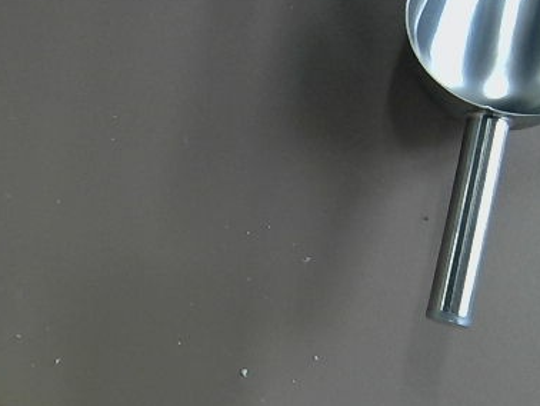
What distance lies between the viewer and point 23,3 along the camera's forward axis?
0.356 metres

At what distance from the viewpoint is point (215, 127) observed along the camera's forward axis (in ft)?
1.139

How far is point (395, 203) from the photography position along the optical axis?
1.120ft

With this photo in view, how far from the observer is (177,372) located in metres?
0.337

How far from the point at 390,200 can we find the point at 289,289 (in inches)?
2.71

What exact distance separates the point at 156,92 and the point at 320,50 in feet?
0.294

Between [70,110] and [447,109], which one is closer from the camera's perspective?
[447,109]

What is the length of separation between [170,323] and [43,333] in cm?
6.7

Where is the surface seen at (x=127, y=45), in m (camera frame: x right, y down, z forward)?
(-0.077, -0.085, 0.352)

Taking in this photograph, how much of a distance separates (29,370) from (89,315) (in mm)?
43

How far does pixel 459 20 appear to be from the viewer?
0.326 meters

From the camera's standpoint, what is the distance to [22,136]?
1.146 feet

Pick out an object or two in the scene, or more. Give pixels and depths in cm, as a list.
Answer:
- metal scoop (509, 22): 32.6 cm

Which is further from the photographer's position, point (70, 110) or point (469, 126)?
point (70, 110)

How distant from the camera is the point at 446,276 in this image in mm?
287

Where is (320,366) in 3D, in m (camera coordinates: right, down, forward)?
(0.025, 0.083, 0.335)

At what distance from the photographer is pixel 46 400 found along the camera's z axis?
337 millimetres
